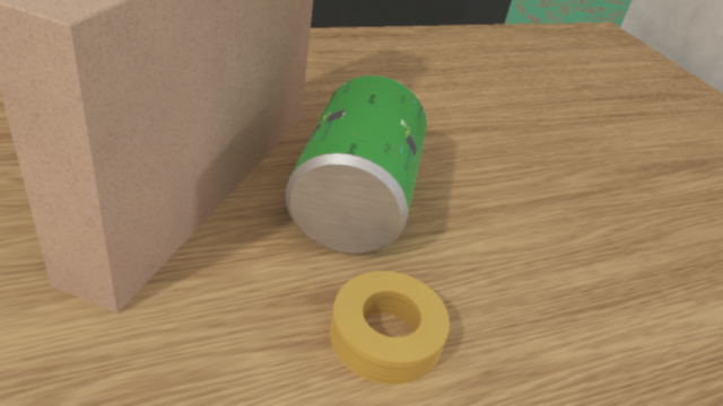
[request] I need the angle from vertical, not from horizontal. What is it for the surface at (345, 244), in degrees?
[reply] 0 deg
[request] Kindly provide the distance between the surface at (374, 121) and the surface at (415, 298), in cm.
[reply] 11.0 centimeters
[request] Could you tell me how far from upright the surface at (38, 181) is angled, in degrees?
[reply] 0 deg
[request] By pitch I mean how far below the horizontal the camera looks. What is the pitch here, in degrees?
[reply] 39 deg
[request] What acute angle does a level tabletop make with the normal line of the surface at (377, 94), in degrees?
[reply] 90 deg
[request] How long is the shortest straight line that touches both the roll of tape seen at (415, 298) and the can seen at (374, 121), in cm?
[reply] 2.2 centimeters
